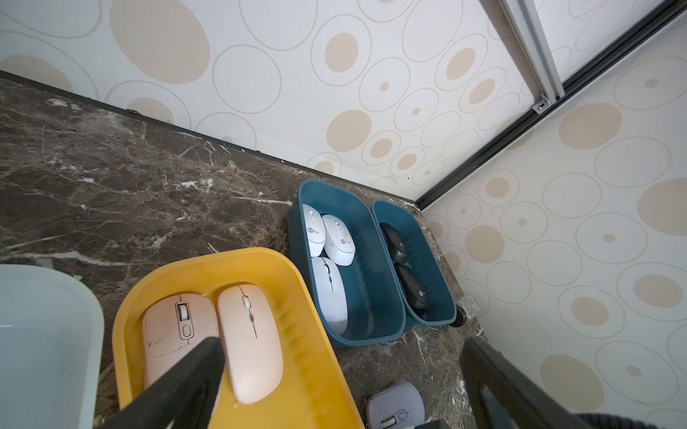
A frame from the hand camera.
Query: Where does the yellow box near <208, 260> sit laterally compared with the fingertips?
Result: Left 0.126 m.
Query: What's the along-axis gap between the gripper tips and the yellow box near <208, 260>?
Result: 0.124 m.
